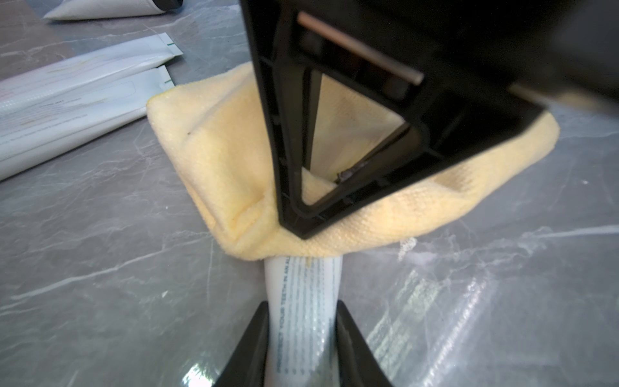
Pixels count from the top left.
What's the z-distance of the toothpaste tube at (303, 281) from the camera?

9.3 cm

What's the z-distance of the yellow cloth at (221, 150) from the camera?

9.8 cm

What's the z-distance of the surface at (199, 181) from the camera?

9.4 cm

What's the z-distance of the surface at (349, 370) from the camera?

6.6 cm

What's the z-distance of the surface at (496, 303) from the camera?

9.9 cm

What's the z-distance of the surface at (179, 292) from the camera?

11.1 cm

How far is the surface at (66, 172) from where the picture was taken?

15.0 cm

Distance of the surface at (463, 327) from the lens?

9.6 cm

